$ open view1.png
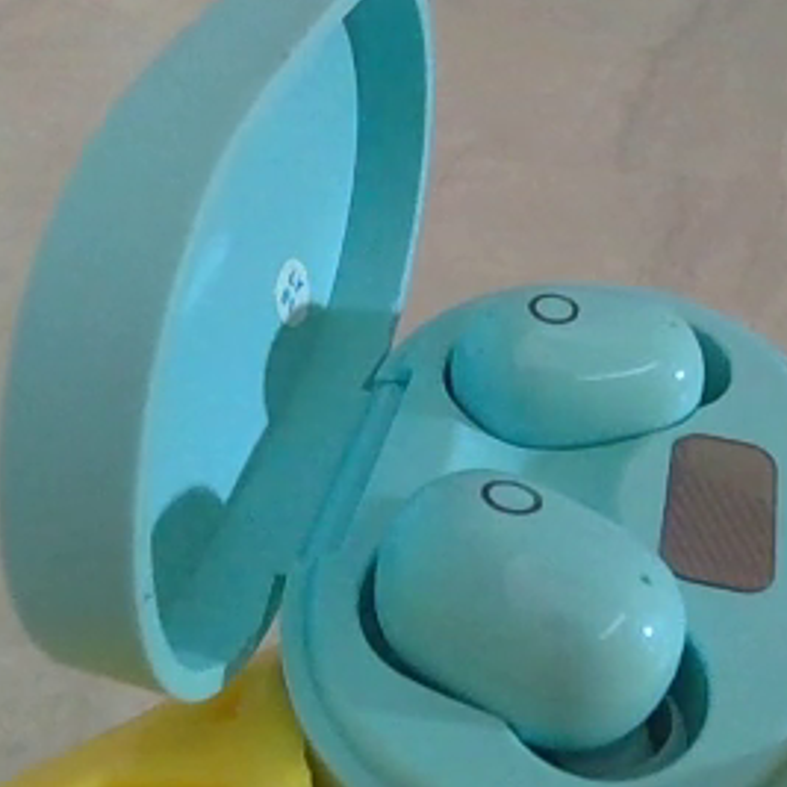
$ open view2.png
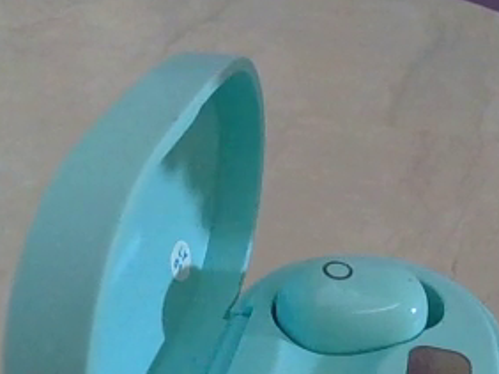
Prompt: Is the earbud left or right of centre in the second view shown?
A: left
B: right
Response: B

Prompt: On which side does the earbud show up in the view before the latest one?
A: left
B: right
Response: B

